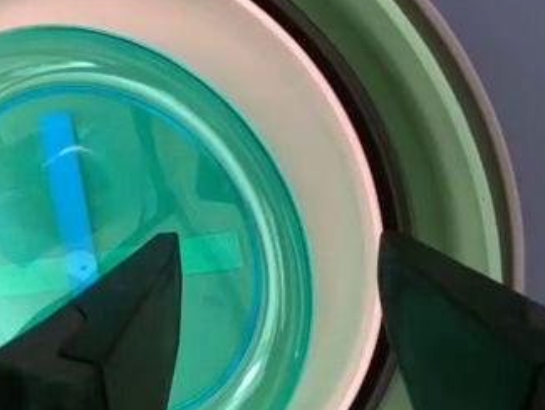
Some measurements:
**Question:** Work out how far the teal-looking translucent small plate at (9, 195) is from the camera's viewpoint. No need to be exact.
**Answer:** 0.18 metres

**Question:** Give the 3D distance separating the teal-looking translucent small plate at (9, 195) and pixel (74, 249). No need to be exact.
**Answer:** 0.03 metres

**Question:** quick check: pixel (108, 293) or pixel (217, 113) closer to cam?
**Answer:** pixel (108, 293)

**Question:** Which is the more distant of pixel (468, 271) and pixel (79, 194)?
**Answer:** pixel (79, 194)

